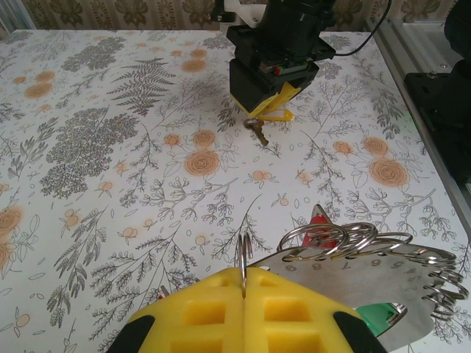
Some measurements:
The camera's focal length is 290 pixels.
Q: Looking down from my wrist, is the silver metal key at pixel (252, 124) off to my left?
A: no
Q: Report the distance the silver metal key at pixel (252, 124) lies ahead of the fingertips along the gripper's heading.
A: The silver metal key at pixel (252, 124) is 11.3 inches ahead.
